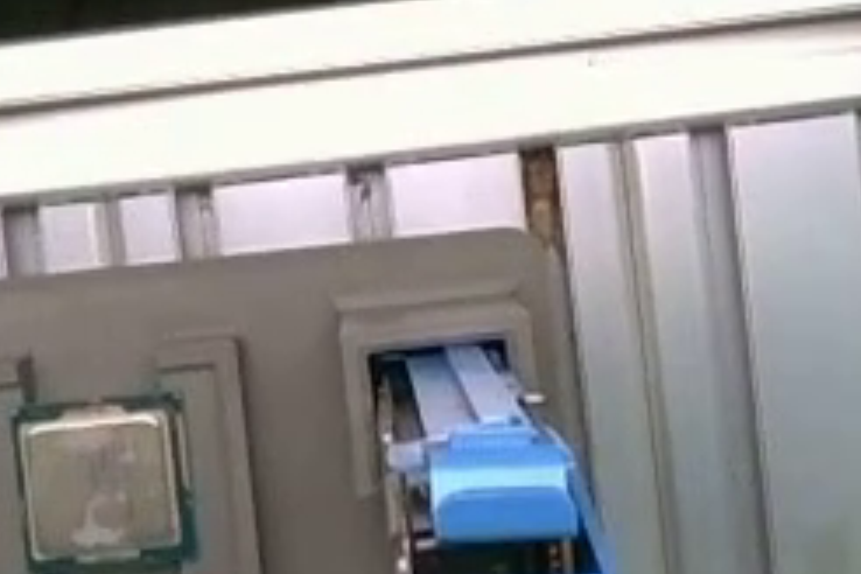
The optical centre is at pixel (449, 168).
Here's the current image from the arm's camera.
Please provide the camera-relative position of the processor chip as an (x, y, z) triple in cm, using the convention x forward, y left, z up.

29.7, 7.6, -6.8

